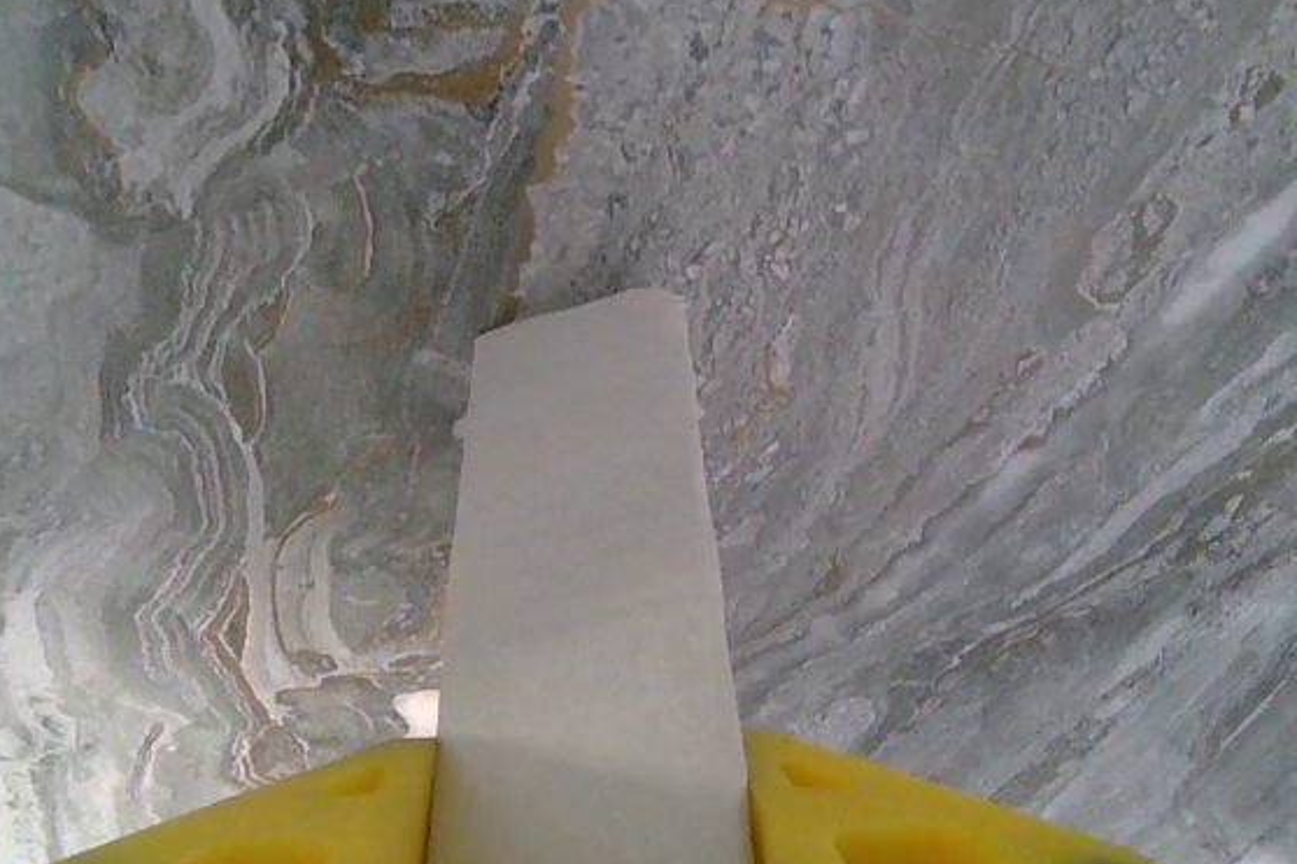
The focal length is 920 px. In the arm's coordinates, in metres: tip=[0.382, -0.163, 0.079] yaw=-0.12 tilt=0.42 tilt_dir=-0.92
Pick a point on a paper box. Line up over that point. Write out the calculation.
Paper box: at (576, 576)
Where the gripper would land: (447, 391)
Offset right in the image ~ 0.004 m
Offset up in the image ~ 0.015 m, ignoring height (the point only appears below the landing spot because of the viewpoint)
Image right, in the arm's axes = (cos(yaw), sin(yaw)) = (cos(-0.12), sin(-0.12)) = (0.993, -0.120)
Image up, in the arm's axes = (-sin(yaw), cos(yaw)) = (0.120, 0.993)
Move = offset right * image right + offset up * image up = 0.004 * (0.993, -0.120) + 0.015 * (0.120, 0.993) = (0.006, 0.014) m
Target = tip + move = (0.382, -0.163) + (0.006, 0.014) = (0.388, -0.149) m
Length of the move = sqrt(0.006**2 + 0.014**2) = 0.015 m
Lined up to begin with (within 0.02 m)? 0.015 < 0.02, so yes
